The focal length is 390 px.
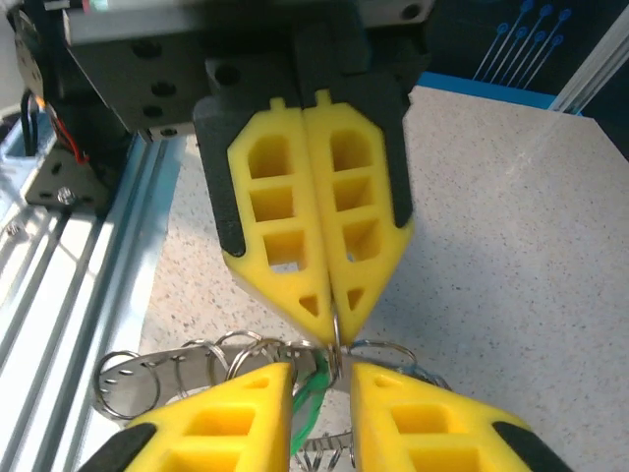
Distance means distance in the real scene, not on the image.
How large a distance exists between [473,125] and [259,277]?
60.5 centimetres

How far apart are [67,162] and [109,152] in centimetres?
4.0

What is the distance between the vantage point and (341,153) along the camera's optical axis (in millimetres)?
108

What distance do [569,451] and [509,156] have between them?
1.321 feet

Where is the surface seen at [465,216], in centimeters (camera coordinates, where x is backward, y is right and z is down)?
(-47.0, 18.3, -2.8)

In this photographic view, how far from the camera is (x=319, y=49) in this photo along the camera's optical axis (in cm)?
9.8

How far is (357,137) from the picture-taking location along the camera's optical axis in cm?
10.1

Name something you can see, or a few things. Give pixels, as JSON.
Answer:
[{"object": "green key", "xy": [307, 408]}, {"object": "keyring", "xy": [146, 372]}]

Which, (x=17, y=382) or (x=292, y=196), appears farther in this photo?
(x=17, y=382)

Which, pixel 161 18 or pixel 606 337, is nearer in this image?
pixel 161 18

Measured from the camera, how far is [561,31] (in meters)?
0.660

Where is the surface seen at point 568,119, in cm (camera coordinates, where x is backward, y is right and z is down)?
(-69.3, 46.0, -21.9)

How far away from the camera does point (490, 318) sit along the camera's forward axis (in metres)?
0.385

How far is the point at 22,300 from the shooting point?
11.70 inches

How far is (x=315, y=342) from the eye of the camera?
10.5 cm

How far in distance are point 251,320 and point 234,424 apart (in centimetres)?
26.1

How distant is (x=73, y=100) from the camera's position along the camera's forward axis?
12.79 inches

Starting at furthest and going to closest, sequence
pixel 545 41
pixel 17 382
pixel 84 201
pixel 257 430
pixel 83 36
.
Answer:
pixel 545 41, pixel 84 201, pixel 17 382, pixel 83 36, pixel 257 430
